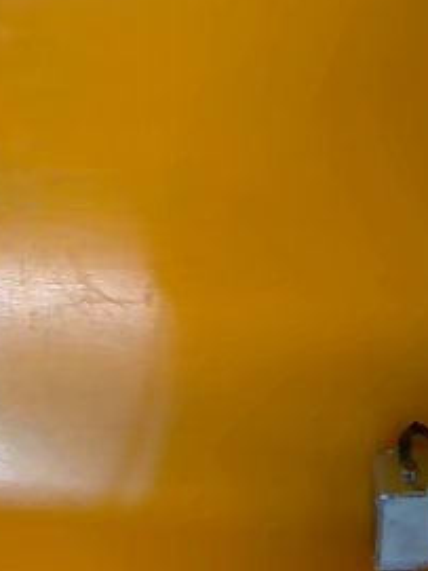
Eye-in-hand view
Q1. depth from camera for the spot at pixel 321,184
Answer in a sentence.
A1. The camera sees the spot at pixel 321,184 at a depth of 11.7 cm.

Q2. Need depth of the spot at pixel 239,55 from the camera. Answer in a sentence.
A2. Along the camera's viewing axis, the spot at pixel 239,55 is 10.8 cm out.

Q3. Quick one: the spot at pixel 47,550 or the spot at pixel 361,361, which is farther out from the camera? Answer in a sentence.
A3. Between the spot at pixel 361,361 and the spot at pixel 47,550, the object deeper in the scene is the spot at pixel 47,550.

Q4. Tell me how far into the scene the spot at pixel 353,365 sits, measured from the camera. Tell me briefly.
A4. The spot at pixel 353,365 sits 13.3 cm from the camera.

